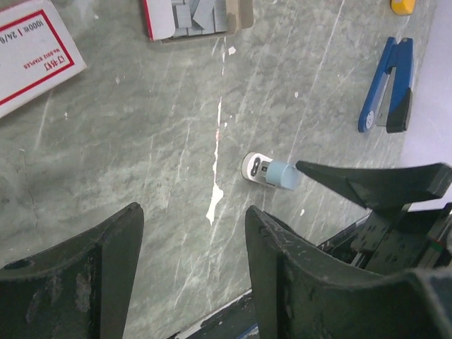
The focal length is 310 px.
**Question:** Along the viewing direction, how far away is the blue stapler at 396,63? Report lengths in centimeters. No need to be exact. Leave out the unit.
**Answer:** 46

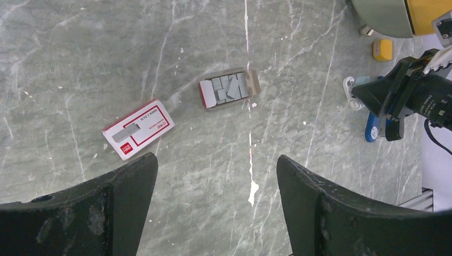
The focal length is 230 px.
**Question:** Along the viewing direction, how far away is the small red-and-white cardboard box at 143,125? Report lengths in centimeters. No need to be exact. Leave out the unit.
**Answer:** 25

